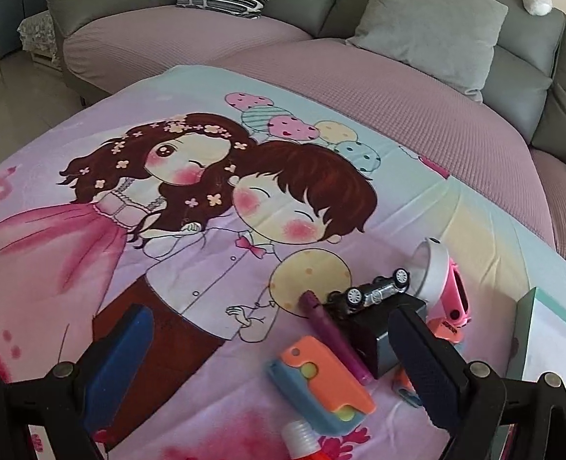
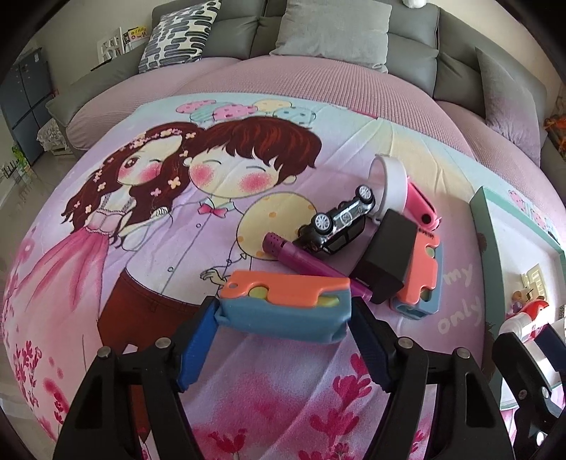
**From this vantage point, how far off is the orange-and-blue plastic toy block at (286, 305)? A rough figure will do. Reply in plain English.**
The camera is separated from the orange-and-blue plastic toy block at (286, 305) by 10 centimeters.

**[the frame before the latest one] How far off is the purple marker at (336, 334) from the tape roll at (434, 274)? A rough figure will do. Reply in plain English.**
The distance separating the tape roll at (434, 274) and the purple marker at (336, 334) is roughly 9 centimeters.

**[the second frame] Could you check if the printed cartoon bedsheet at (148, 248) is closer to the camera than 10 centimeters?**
No.

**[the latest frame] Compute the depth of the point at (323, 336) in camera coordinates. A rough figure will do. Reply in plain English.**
Measured from the camera, the point at (323, 336) is 10 centimeters away.

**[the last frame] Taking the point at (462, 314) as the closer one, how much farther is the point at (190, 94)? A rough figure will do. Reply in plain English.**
Taking the point at (462, 314) as the reference, the point at (190, 94) is farther away by 23 centimeters.

